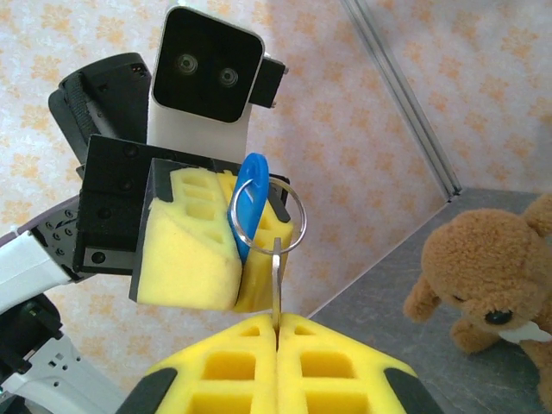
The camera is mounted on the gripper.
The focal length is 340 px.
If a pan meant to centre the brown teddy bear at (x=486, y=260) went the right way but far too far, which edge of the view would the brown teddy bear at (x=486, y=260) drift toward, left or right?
left
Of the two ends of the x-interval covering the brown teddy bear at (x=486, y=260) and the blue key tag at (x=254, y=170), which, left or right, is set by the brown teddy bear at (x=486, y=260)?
right
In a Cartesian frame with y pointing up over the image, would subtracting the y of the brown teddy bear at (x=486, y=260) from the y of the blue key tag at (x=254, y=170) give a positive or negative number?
positive
